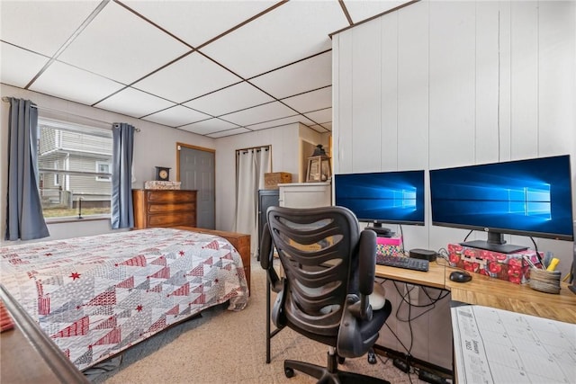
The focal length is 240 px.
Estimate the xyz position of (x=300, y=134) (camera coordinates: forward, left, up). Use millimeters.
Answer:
(4188, -214, 1017)

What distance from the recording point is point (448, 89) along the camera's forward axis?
152 cm

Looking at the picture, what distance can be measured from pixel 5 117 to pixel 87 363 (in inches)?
119

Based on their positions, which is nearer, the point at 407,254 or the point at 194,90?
the point at 407,254

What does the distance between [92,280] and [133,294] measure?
28 centimetres

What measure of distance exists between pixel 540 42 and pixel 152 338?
10.6 feet

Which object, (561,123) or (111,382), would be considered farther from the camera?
(111,382)

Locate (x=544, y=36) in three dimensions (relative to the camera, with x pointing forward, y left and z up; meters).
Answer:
(1.25, -1.34, 0.82)

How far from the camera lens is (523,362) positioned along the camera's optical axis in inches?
24.2

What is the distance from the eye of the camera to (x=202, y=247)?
2191 mm

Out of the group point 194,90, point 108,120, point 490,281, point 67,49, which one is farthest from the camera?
point 108,120

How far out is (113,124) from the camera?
353 centimetres

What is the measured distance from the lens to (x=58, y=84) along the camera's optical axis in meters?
2.65

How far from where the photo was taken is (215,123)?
415 cm

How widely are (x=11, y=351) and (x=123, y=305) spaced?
134 cm

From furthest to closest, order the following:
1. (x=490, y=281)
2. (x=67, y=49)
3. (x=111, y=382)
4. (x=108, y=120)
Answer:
1. (x=108, y=120)
2. (x=67, y=49)
3. (x=111, y=382)
4. (x=490, y=281)

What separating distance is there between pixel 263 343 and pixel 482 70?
2.40m

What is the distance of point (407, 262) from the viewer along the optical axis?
1.34 metres

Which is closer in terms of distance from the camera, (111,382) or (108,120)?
(111,382)

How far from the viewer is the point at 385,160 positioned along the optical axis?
175cm

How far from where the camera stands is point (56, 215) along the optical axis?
3.09m

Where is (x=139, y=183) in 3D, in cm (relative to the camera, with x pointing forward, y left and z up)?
(390, 243, 13)

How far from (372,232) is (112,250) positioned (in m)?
2.03
